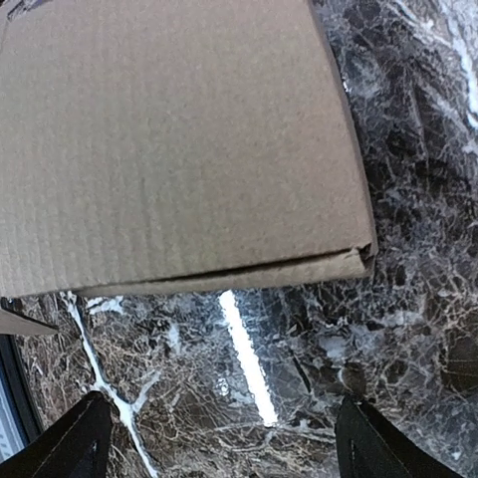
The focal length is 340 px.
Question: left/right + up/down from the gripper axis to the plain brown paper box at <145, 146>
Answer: Left: 1.9cm; up: 7.3cm

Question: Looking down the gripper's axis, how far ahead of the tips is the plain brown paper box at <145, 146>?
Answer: 1.9cm

